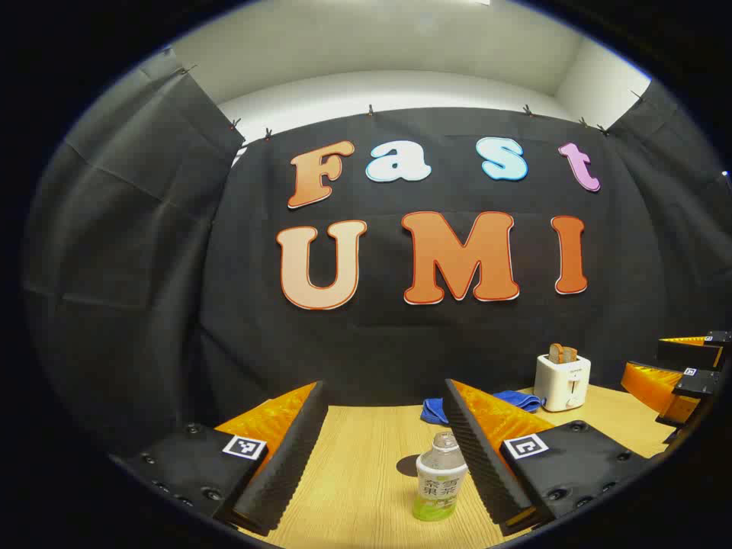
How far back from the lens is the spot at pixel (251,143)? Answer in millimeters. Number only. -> 1029
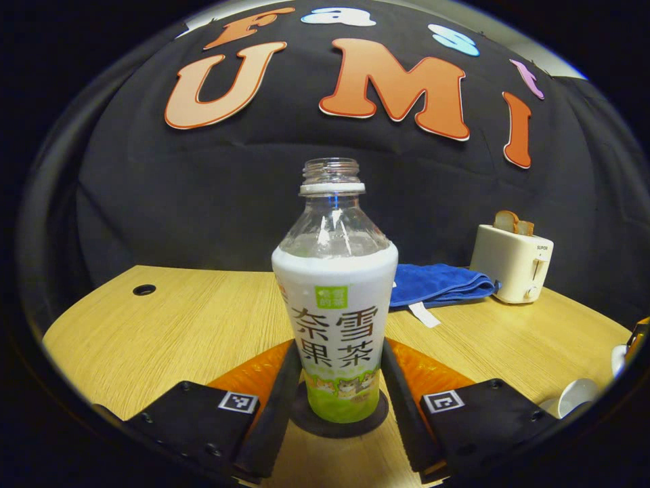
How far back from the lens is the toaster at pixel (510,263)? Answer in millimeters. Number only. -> 315
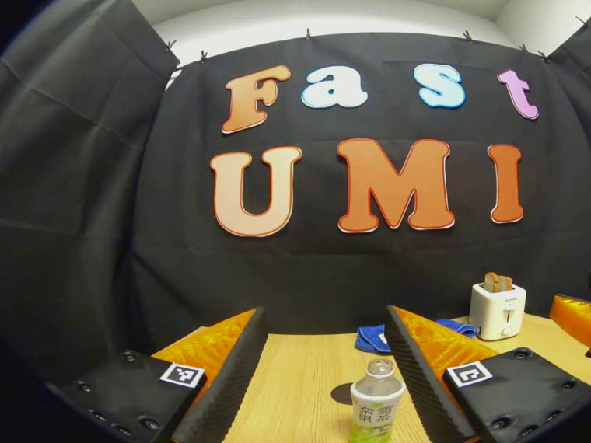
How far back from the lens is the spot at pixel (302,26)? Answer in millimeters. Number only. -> 935
